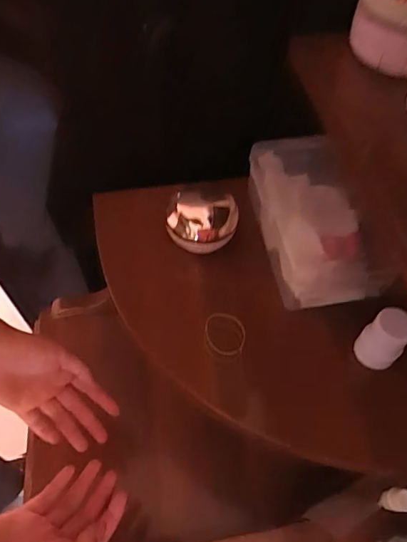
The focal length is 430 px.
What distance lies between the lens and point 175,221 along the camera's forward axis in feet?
1.451

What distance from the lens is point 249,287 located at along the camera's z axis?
488 mm

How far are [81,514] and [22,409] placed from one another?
0.411 ft

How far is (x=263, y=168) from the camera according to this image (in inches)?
18.70

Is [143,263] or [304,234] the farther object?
[143,263]

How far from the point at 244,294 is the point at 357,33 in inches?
11.00

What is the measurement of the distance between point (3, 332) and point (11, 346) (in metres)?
0.016

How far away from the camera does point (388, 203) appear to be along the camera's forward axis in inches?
15.00

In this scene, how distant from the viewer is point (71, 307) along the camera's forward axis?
666 millimetres

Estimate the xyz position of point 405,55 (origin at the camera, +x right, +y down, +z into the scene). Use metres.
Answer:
(0.130, -0.138, 0.276)

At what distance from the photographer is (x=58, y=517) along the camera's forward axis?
41.3cm

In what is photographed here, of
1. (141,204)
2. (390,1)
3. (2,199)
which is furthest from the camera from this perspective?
(2,199)

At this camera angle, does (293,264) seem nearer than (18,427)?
Yes

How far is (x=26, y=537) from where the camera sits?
36.4cm

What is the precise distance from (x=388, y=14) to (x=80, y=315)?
1.810ft

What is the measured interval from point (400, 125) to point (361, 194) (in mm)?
79

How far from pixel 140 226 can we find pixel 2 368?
203 mm

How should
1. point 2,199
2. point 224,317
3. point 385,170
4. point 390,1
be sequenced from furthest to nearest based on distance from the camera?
point 2,199, point 224,317, point 385,170, point 390,1

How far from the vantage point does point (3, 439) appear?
1268 mm

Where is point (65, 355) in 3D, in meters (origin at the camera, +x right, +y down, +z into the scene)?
(-0.143, 0.088, 0.446)

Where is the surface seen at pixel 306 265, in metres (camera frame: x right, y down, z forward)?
(0.094, -0.005, 0.396)

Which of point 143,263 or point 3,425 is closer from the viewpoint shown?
point 143,263

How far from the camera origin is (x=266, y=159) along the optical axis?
468 millimetres
